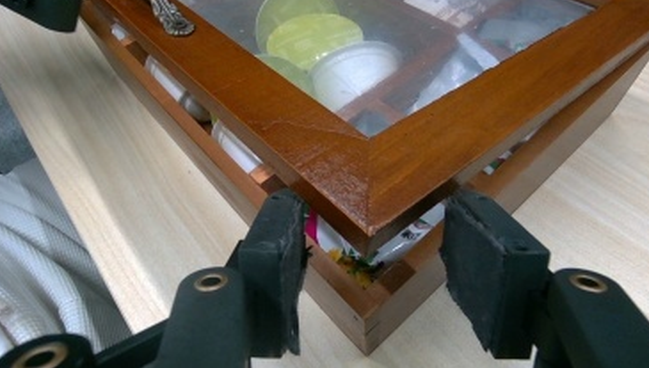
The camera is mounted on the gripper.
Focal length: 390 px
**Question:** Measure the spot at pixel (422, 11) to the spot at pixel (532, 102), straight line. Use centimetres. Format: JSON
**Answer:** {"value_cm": 11.1}

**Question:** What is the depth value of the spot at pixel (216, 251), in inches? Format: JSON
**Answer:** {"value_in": 7.3}

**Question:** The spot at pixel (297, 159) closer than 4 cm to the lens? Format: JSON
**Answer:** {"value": false}

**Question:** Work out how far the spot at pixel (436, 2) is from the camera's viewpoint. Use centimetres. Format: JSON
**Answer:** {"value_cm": 20.7}

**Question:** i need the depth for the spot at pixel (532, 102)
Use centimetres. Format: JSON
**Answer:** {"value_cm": 11.4}

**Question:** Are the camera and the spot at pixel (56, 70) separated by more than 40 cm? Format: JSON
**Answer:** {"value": false}

